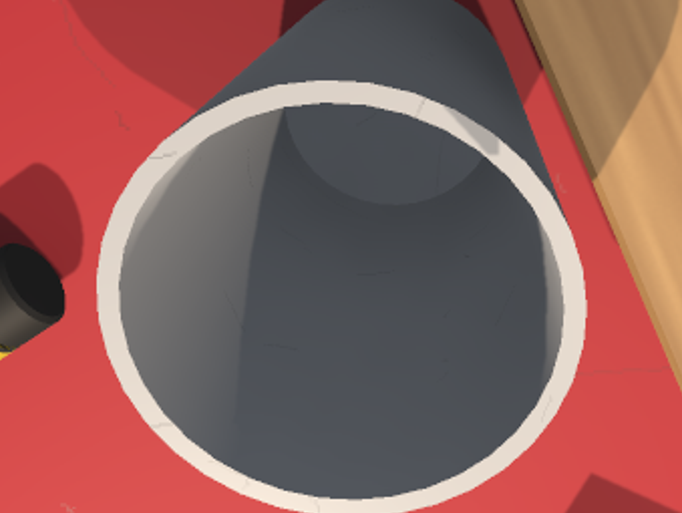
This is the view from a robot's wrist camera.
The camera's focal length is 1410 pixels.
From the spot at pixel 294,471 to the cup seen at 349,266 it is 0.055 metres.
In camera coordinates, the cup seen at 349,266 has a depth of 0.255 metres.
Looking through the camera, the spot at pixel 294,471 is about 0.209 metres away.
As far as I can tell, the spot at pixel 47,180 is 0.284 metres from the camera.
In camera coordinates, the spot at pixel 586,497 has a depth of 0.303 metres.
distance from the spot at pixel 512,206 to the spot at pixel 73,413 is roughly 0.117 metres
The spot at pixel 145,125 lies at a distance from the spot at pixel 586,497 of about 0.121 metres.
